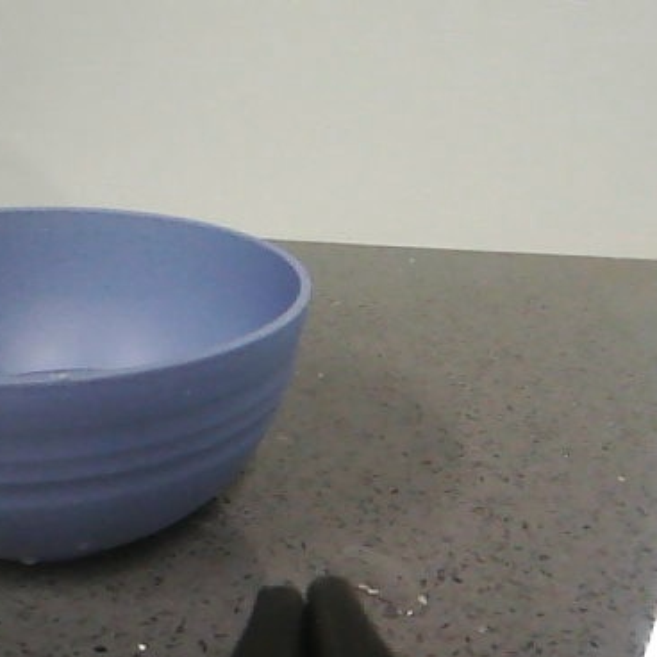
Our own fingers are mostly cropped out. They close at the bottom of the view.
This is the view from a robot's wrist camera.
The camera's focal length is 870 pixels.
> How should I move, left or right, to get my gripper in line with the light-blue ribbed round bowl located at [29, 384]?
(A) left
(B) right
A
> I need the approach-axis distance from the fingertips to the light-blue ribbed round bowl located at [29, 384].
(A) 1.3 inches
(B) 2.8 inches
B
